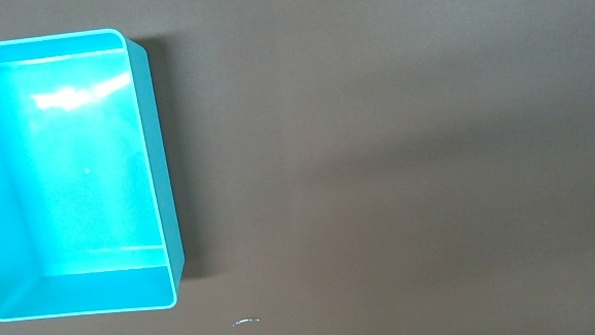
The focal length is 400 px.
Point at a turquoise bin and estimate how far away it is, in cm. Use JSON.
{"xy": [53, 175], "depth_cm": 54.5}
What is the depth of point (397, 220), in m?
0.565
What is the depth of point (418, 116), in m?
0.517
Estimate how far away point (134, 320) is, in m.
0.623
